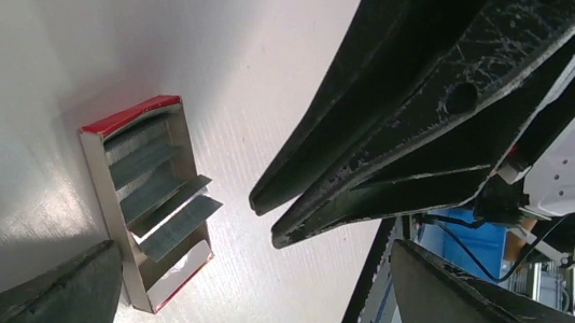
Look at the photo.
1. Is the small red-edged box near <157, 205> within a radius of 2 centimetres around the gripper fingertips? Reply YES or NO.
NO
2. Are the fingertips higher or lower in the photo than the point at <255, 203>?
lower
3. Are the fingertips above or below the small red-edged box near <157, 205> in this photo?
below
